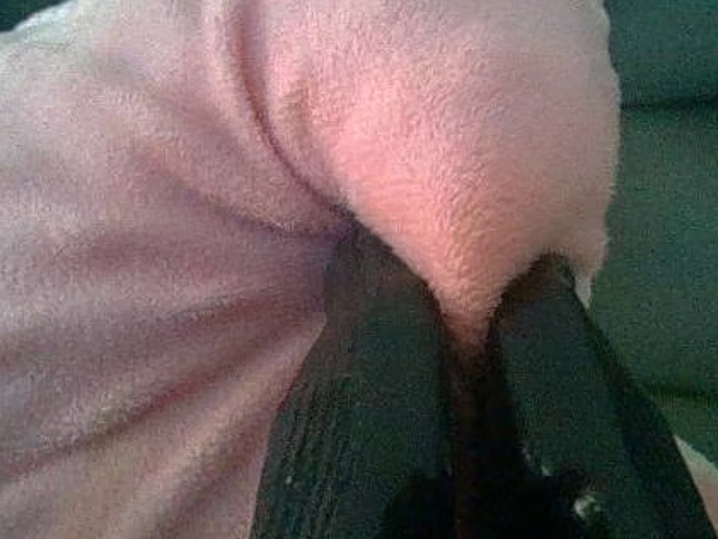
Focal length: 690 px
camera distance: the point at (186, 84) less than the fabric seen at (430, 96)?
No
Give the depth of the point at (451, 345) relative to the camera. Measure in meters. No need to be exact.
0.07 m, roughly.
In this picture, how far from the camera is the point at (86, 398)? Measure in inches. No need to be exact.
About 4 in from the camera.
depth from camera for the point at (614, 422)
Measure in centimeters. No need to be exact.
6 cm, roughly.
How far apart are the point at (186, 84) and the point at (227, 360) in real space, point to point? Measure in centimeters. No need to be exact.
It's about 4 cm.
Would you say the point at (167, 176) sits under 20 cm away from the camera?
Yes
